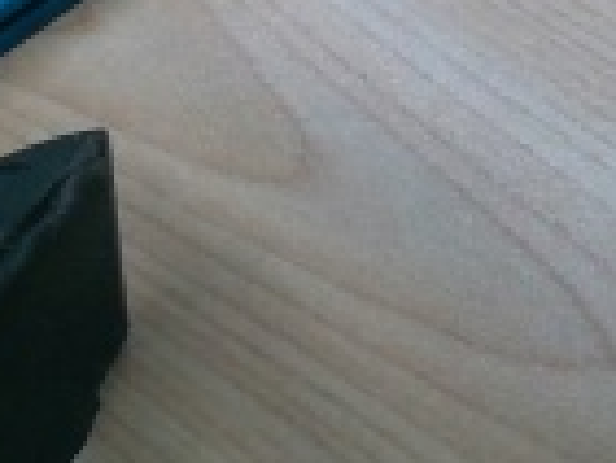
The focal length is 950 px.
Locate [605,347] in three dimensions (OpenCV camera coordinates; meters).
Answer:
(0.032, 0.012, 0.102)

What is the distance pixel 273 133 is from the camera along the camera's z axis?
0.115m

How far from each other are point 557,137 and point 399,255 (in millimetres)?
24

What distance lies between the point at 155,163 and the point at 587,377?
0.055 metres

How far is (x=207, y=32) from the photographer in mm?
122

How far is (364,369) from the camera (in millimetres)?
104

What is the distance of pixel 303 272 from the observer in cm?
10.8

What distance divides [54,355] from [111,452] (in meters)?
0.029

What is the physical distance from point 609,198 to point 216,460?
0.052 m

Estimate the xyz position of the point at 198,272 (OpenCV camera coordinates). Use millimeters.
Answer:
(-12, 4, 109)

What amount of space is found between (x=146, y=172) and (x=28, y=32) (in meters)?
0.026

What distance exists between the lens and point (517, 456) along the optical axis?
0.099m

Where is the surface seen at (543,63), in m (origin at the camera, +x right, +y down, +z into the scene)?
(0.030, -0.021, 0.116)

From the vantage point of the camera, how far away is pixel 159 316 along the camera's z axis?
0.108 m

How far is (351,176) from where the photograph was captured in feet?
0.368

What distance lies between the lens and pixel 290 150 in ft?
0.375

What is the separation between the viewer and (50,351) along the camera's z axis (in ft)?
0.249
